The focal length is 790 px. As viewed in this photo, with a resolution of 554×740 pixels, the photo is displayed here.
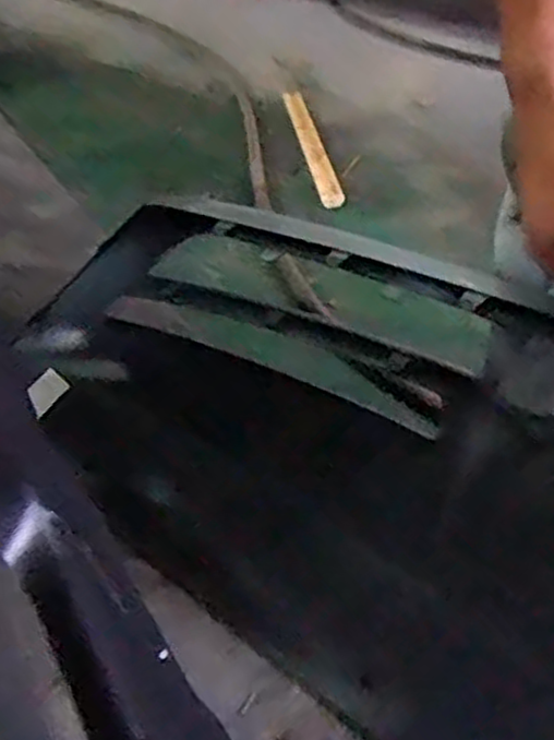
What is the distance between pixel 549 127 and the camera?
34.9cm

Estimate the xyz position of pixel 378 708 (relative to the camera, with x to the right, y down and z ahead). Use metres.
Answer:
(0.073, 0.242, 0.568)

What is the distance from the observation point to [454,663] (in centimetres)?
56.5

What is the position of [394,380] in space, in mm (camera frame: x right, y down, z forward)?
(94, 8, 630)

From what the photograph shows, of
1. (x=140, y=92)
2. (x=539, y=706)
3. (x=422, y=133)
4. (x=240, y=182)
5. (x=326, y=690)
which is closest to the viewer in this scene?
(x=539, y=706)

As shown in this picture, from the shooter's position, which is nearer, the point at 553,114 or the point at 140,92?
the point at 553,114

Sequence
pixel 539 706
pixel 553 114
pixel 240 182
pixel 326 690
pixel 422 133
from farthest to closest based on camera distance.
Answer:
pixel 422 133 > pixel 240 182 > pixel 326 690 > pixel 539 706 > pixel 553 114

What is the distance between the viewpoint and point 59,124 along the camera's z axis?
4.758 ft

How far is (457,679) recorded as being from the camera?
55.9 cm

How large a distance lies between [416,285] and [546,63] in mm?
235

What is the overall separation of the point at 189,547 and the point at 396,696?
19.1cm

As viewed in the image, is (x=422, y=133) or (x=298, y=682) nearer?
(x=298, y=682)

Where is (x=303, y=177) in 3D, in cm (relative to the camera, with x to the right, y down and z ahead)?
(4.3, -30.3, 124.6)

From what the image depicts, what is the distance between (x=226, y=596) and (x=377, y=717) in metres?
0.142

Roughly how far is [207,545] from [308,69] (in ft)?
4.115

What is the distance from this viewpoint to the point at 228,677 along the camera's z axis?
59.3 centimetres

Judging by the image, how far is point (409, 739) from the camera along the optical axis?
552 millimetres

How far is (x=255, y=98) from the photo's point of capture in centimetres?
148.7

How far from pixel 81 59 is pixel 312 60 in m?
0.491

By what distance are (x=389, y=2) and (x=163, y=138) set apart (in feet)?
2.913

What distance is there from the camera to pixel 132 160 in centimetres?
142.1

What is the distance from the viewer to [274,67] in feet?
5.373

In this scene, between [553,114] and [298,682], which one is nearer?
[553,114]
